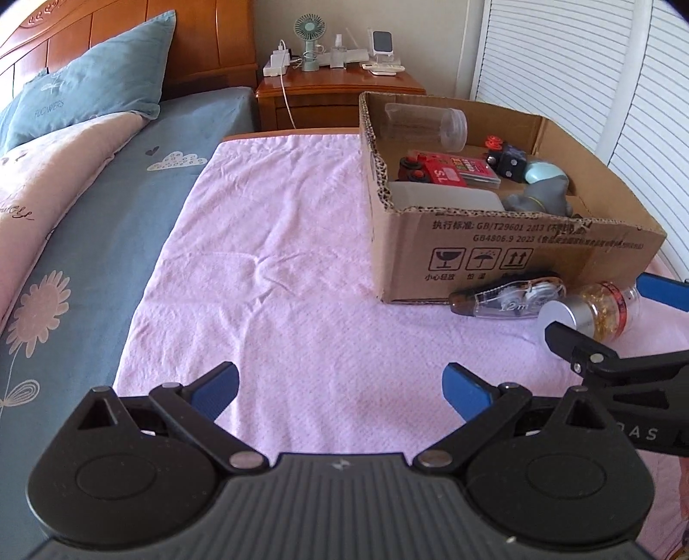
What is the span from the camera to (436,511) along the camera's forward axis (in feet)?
0.145

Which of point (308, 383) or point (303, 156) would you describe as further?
point (303, 156)

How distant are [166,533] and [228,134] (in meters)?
0.730

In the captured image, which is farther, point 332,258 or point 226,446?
point 332,258

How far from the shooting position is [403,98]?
315 mm

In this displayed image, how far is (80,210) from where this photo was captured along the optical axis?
43.3cm

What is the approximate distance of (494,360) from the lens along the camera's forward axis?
0.184m

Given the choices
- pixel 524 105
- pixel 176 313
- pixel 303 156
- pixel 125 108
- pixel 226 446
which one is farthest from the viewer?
pixel 524 105

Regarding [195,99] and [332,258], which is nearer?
[332,258]

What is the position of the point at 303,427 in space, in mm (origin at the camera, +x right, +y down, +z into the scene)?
(-20, 74, 161)

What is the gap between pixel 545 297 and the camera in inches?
7.18

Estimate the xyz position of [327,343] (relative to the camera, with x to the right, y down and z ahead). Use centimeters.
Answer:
(-0.8, 3.3, 19.5)

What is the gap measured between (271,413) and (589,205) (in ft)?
1.177

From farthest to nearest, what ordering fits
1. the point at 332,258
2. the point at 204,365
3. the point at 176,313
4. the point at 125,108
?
the point at 125,108, the point at 332,258, the point at 176,313, the point at 204,365

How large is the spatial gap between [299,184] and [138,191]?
0.357m

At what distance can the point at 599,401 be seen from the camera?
6.8cm

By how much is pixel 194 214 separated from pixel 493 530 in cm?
31.1

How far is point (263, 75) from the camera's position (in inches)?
32.34

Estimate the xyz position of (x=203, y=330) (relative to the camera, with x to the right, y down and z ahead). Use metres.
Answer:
(-0.091, 0.028, 0.199)

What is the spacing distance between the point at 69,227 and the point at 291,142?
16.51 inches

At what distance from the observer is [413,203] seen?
192 millimetres

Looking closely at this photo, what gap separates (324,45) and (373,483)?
3.912 feet

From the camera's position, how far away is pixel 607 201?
9.04 inches
